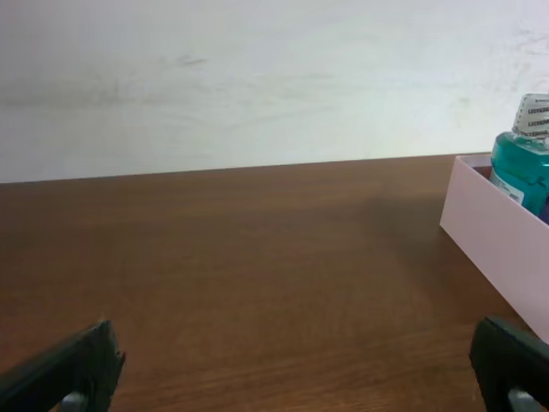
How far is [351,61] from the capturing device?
1.877ft

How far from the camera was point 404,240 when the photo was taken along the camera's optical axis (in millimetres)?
431

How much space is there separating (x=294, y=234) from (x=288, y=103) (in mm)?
244

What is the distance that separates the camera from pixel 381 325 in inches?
12.65

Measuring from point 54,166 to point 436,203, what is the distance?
0.585 metres

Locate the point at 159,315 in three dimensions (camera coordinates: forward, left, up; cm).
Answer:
(34.5, 10.4, -9.9)

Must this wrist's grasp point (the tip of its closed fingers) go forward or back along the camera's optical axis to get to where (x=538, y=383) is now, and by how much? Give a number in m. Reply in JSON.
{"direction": "back", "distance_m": 0.028}

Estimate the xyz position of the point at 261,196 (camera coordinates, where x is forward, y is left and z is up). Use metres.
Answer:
(0.542, 0.018, 0.014)

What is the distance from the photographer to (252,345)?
310 millimetres

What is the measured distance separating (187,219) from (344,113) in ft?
1.018

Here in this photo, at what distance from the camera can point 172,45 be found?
0.539 metres

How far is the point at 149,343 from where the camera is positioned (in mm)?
316

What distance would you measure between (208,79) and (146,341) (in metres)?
0.392

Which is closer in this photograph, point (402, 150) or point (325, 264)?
point (325, 264)

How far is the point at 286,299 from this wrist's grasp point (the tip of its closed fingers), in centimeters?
26.6

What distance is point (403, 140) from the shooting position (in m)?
0.646

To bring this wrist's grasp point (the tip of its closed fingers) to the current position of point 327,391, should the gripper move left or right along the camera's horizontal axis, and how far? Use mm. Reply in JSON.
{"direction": "right", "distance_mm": 34}

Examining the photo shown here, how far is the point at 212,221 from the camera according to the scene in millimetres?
485

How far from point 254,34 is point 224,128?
0.148 meters

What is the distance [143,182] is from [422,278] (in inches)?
17.05

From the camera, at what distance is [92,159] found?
60.7 cm

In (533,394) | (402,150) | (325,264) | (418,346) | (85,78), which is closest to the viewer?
(533,394)

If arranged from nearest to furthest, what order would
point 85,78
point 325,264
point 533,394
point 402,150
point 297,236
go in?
point 533,394
point 325,264
point 297,236
point 85,78
point 402,150

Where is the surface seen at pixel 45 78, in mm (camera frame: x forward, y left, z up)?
(545, 323, 181)

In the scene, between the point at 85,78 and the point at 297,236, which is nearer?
the point at 297,236

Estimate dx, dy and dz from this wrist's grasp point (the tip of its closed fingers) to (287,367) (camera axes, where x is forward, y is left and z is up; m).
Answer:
(0.194, -0.005, -0.093)

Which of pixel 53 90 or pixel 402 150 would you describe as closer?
pixel 53 90
